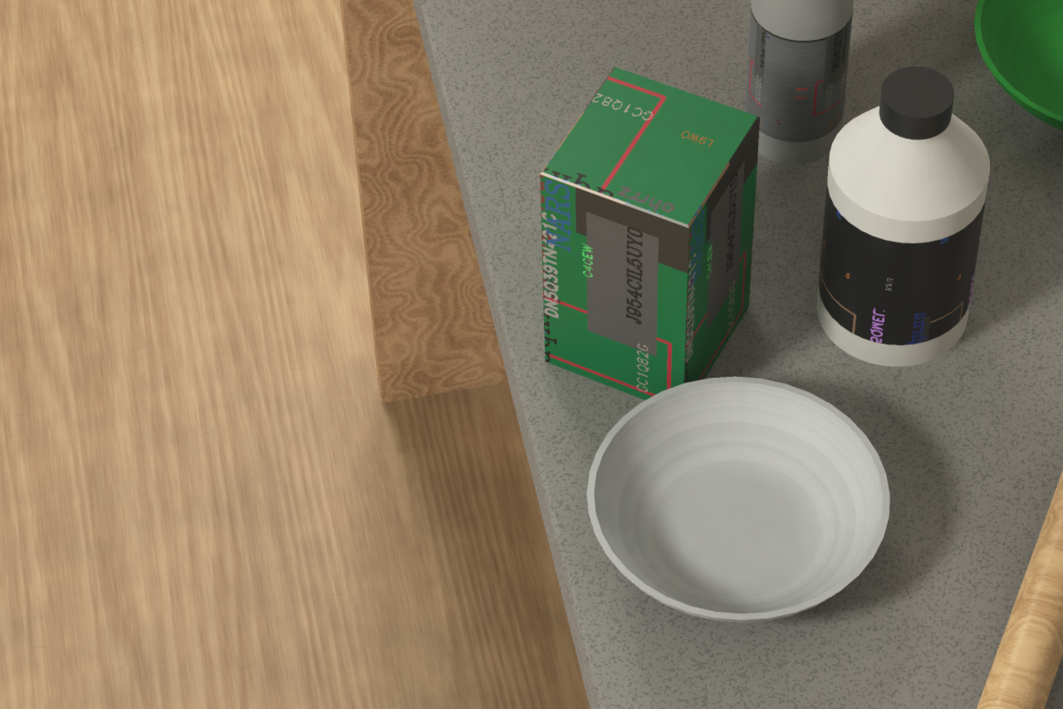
How far does the bowl at (738, 499) lie from the point of view of this shot?
122 centimeters, roughly.

From where this photo was taken, how far away is the box at (648, 235)?
About 118 centimeters from the camera.

Need depth of the bottle at (902, 224) from the camera.
120 centimeters from the camera.

Can you estimate how far the bottle at (902, 224) is from the box at (648, 235)?
Straight line: 11 centimeters.

Compare the depth of the spot at (24, 75) and the spot at (830, 534). Which is farther?
The spot at (24, 75) is more distant.

Estimate depth: the spot at (1008, 634).
Roughly 116 centimeters from the viewpoint.

Determine whether the spot at (589, 378) or the spot at (407, 70) is closer to the camera.
The closer one is the spot at (589, 378).

